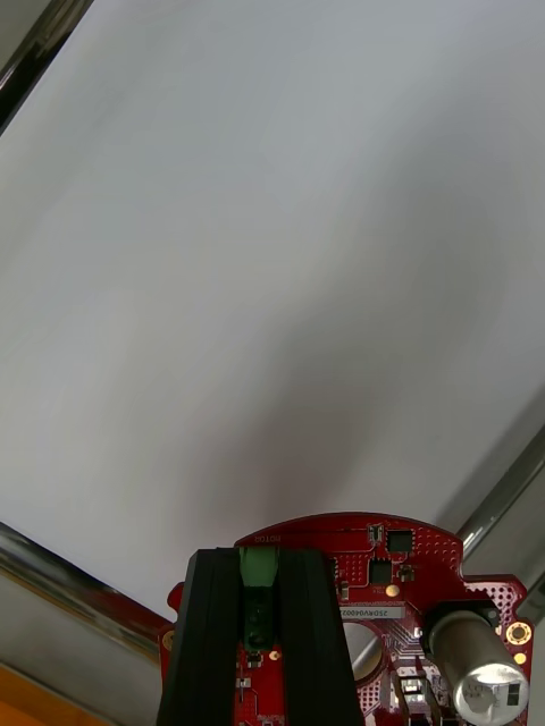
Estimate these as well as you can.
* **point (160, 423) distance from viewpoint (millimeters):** 156
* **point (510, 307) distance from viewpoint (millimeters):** 163
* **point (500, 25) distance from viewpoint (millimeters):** 148
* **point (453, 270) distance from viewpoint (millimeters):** 158
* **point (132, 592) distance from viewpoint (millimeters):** 163
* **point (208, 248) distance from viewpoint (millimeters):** 149
